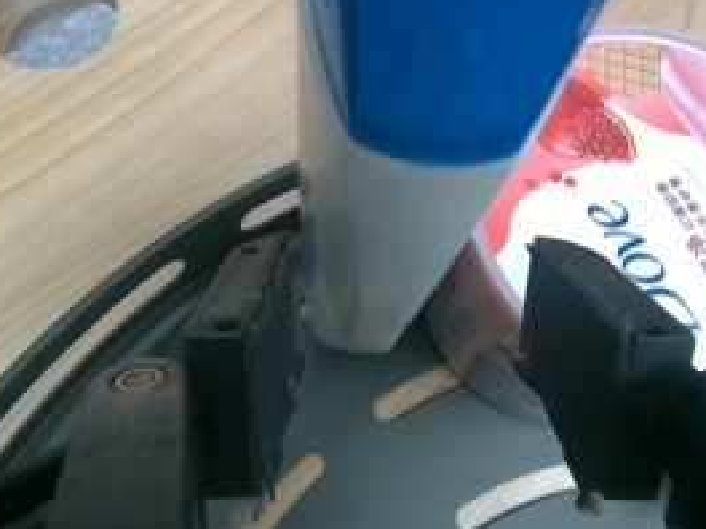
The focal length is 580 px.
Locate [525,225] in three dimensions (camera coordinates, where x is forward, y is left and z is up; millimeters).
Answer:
(128, -38, 9)

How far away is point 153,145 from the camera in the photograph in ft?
0.687

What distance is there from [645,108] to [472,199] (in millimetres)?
95

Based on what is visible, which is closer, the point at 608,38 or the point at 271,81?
the point at 608,38

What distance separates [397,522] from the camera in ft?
0.567

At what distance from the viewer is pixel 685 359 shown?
0.072 meters

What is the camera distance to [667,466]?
74 mm

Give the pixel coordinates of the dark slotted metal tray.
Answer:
(127, 305)

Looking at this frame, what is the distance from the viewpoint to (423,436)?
0.594 ft

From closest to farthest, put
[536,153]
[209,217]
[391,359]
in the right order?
1. [536,153]
2. [209,217]
3. [391,359]

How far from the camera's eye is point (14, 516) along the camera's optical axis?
0.214 feet

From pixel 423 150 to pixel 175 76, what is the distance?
7.23 inches

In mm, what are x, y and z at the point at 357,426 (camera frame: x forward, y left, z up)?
(181, -1, -50)

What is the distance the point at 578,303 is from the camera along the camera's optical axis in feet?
0.274

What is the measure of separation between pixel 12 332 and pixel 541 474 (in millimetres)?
172

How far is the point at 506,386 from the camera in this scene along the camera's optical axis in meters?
0.162

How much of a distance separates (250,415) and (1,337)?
0.146 meters

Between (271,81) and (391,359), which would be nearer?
(391,359)
